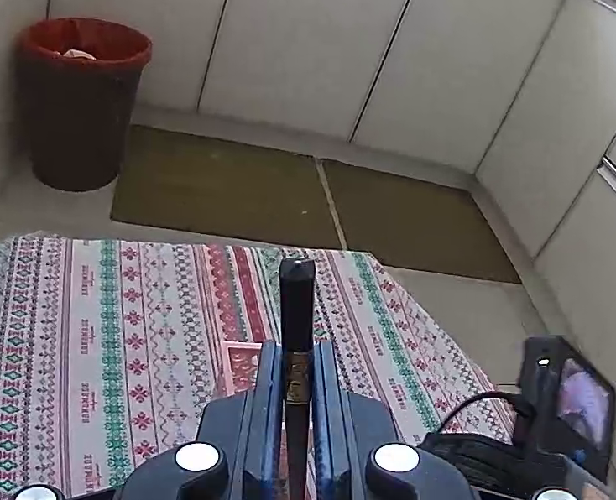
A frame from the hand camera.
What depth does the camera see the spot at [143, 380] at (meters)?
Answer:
Approximately 0.447 m.
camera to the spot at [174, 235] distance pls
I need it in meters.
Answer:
Looks like 0.999 m.
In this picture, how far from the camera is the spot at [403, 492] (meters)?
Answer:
Somewhere near 0.073 m.
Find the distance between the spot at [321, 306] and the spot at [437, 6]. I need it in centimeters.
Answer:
Roughly 87.8 cm in a straight line.
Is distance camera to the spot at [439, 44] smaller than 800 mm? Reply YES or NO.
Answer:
NO
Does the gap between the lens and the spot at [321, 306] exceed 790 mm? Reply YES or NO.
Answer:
NO
